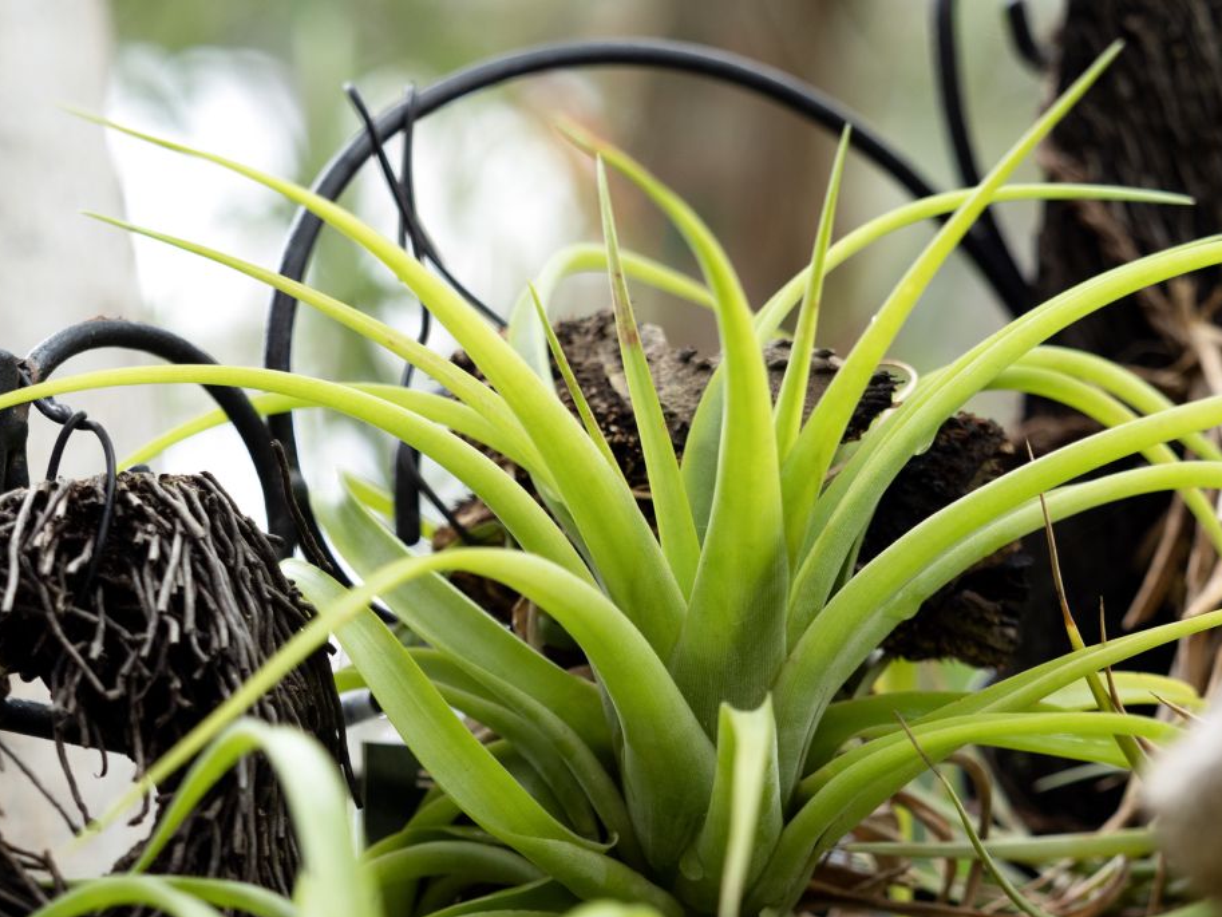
What is the depth value of the black metal hook at [171, 354]?
16.8 in
What is the depth value of the black wire hoop at [598, 58]?
21.4 in
I need the width of the black wire hoop at [598, 58].
6.6 in
If you measured straight from the black metal hook at [171, 354] to the black wire hoop at [598, 58] with a ruler, what would you get?
7.0 in
